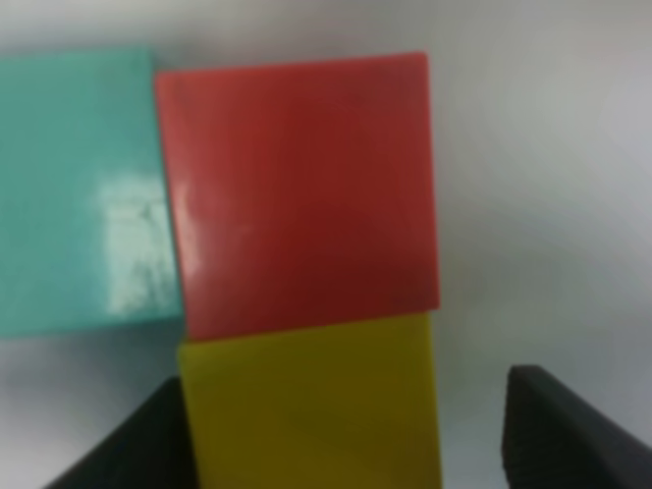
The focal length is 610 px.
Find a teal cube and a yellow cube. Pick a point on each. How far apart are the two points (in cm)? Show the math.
Teal cube: pixel (83, 187), depth ≈ 9.8 cm
Yellow cube: pixel (311, 402), depth ≈ 9.9 cm
Gap across the image ≈ 5.0 cm
Depth gap = 9.9 - 9.8 = 0.1 cm
Total distance = √(gap across the image² + depth gap²) = √(5.0² + 0.1²) = 5.0 cm
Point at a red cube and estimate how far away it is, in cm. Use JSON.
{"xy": [301, 187], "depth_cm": 9.6}
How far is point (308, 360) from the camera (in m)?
0.099
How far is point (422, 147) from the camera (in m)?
0.097
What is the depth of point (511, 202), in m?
0.136
